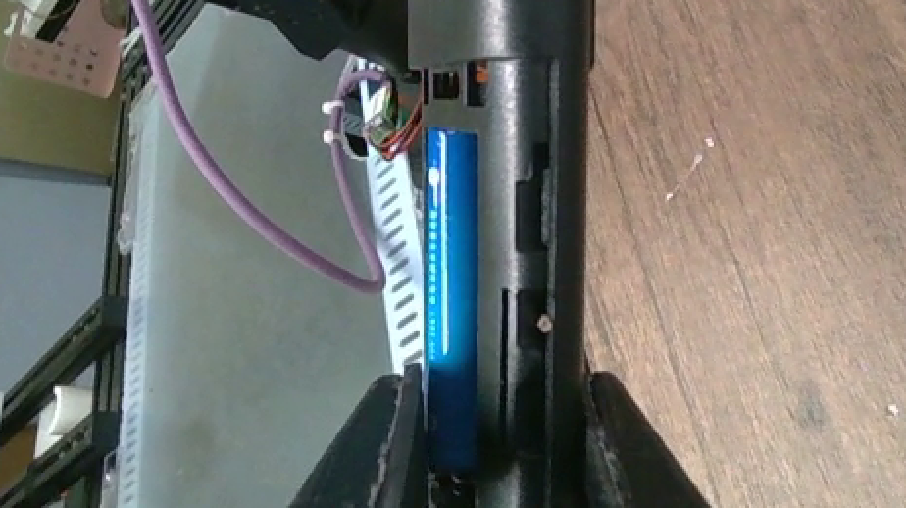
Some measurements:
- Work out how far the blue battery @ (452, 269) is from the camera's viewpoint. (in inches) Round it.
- Around 3in
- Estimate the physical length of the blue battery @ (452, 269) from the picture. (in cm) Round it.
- Around 4cm
